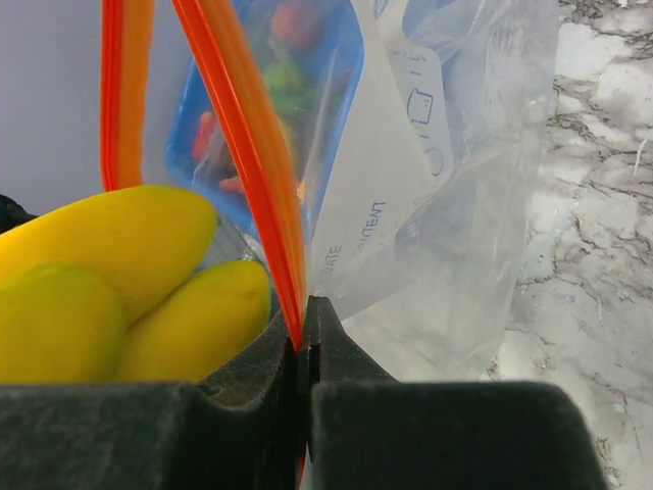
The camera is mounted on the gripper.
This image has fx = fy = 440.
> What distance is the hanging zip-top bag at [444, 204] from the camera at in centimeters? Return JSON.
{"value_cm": 41.3}
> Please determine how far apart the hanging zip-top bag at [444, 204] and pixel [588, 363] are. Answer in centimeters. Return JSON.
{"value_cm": 17.9}
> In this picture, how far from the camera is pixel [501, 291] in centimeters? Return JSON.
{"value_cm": 35.7}
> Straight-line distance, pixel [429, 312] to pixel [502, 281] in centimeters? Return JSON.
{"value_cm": 7.7}
